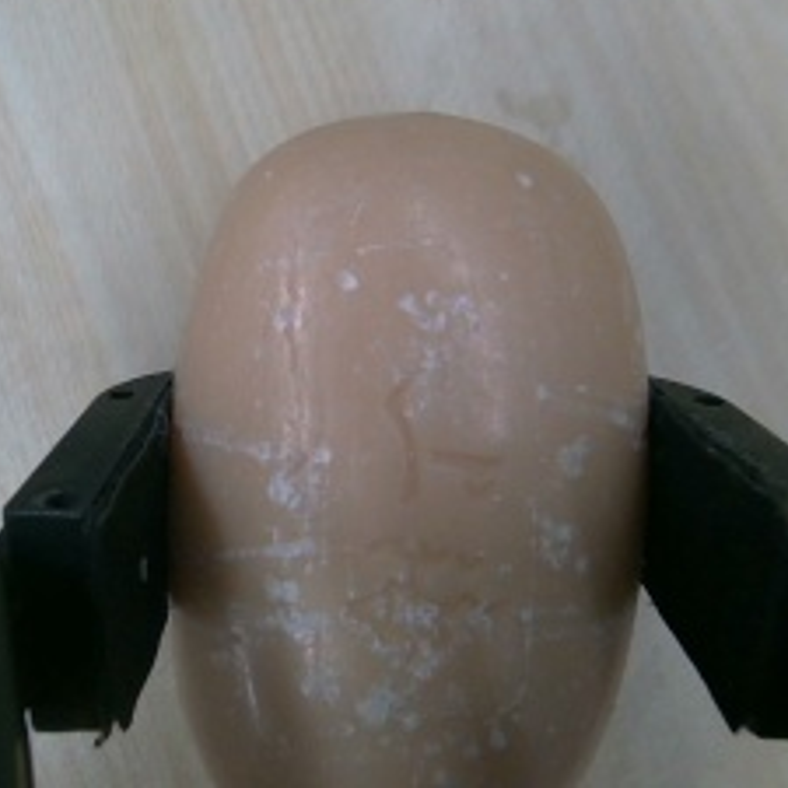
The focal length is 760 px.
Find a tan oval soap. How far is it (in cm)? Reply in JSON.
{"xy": [408, 460], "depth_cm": 7.3}
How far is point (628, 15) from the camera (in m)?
0.128
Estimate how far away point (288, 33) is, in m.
0.125
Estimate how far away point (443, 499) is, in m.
0.073
